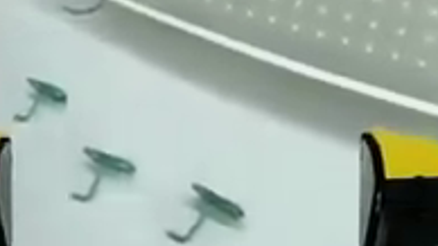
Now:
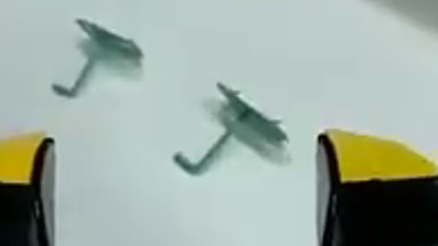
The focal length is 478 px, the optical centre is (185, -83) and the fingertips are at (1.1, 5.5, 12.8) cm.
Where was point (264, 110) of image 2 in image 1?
[226, 197]
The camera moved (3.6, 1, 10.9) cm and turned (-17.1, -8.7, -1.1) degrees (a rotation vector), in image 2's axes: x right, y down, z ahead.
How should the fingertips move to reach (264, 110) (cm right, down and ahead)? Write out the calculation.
Match in image 1: (226, 197)
Lens distortion: too large to triangulate
Depth by eye ≈ 22.1 cm
Right of the camera ≈ 3.9 cm
Down from the camera ≈ 9.5 cm
From the fingertips = (right, down, depth) - fingertips = (3.9, 9.5, 22.1) - (1.1, 5.5, 12.8) = (2.8, 4.0, 9.3) cm
Would the fingertips close on that exact spot? no
